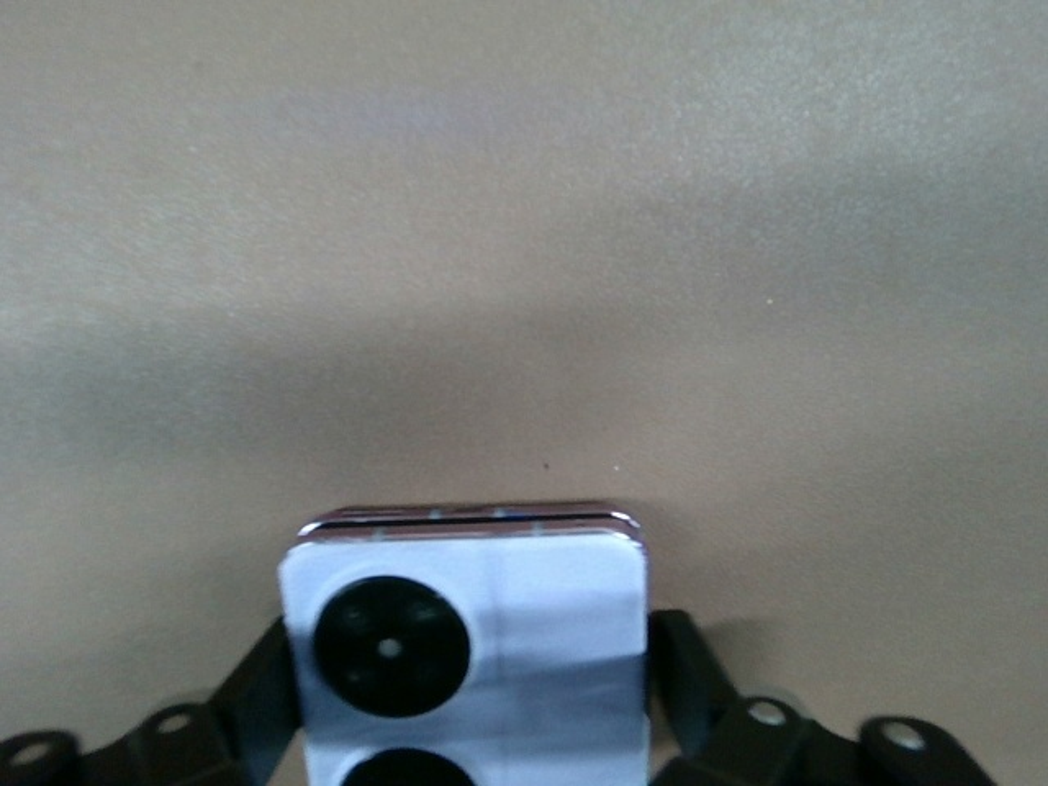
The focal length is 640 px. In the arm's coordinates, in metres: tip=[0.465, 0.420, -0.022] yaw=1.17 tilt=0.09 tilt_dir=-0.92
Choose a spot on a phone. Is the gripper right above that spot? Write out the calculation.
Phone: pixel (469, 639)
Spot straight below the gripper: (486, 626)
Gap right in the image ≈ 0.001 m
Gap up in the image ≈ 0.020 m, after correcting for the viewing angle (in raw pixels, the point is below the landing spot)
Image right, in the arm's axes = (cos(yaw), sin(yaw)) = (cos(1.17), sin(1.17)) = (0.390, 0.921)
Image up, in the arm's axes = (-sin(yaw), cos(yaw)) = (-0.921, 0.390)
Move = gap right × image right + gap up × image up = 0.001 × (0.390, 0.921) + 0.020 × (-0.921, 0.390) = (-0.018, 0.009) m
New position = tip + move = (0.465, 0.420) + (-0.018, 0.009) = (0.447, 0.429) m
Length of the move = √((-0.018)² + 0.009²) = 0.02012 m
Lined up (within 0.02 m)? 0.02012 ≥ 0.02, so no
